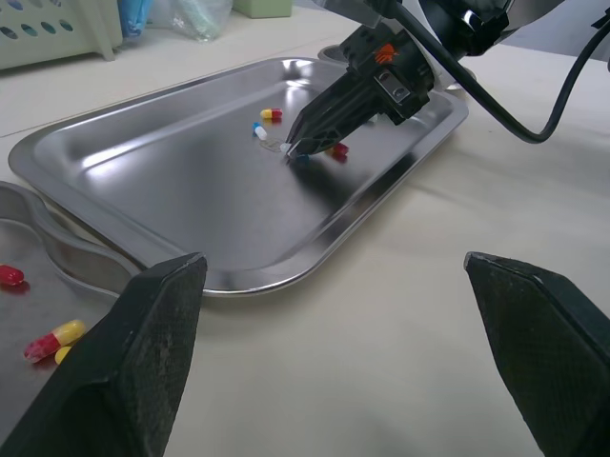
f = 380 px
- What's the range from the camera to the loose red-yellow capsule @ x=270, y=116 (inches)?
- 13.2 in
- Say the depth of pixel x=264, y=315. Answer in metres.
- 0.160 m
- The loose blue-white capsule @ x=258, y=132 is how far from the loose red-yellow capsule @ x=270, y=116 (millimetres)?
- 40 mm
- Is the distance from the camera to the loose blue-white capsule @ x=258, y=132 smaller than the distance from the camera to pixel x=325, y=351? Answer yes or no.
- No
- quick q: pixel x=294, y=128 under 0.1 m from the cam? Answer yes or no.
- No
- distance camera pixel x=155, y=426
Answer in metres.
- 0.066 m
